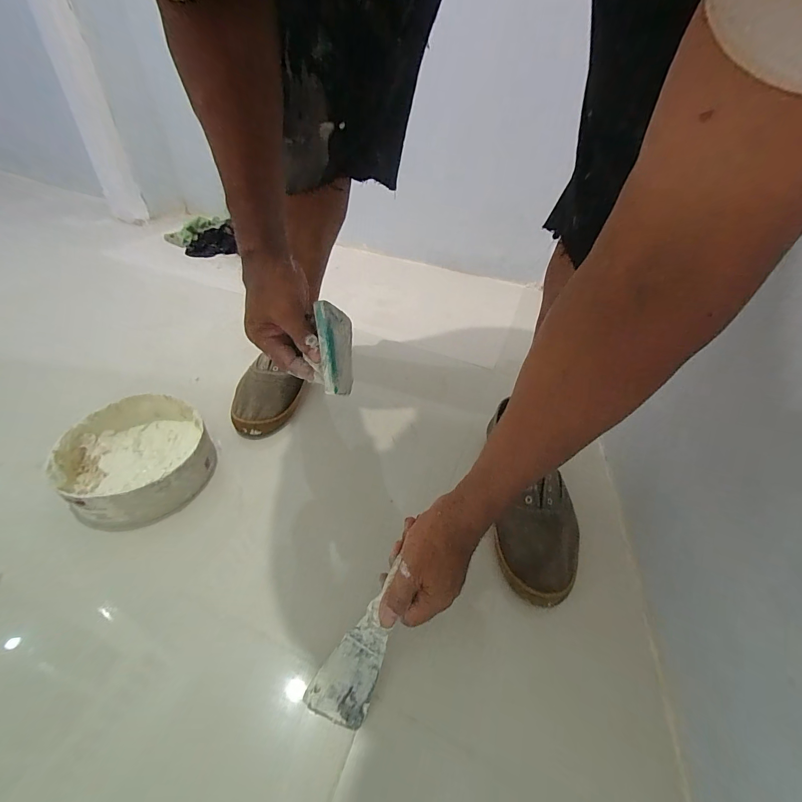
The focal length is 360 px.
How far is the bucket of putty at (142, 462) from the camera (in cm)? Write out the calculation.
Opposite edges: (57, 493), (203, 420)
Real size ≈ 23.1 cm
Apparent size = √((203 − 57)² + (493 − 420)²) = 163 px
Distance = focal length × real size / apparent size = 360 × 23.1 / 163 = 51.0 cm
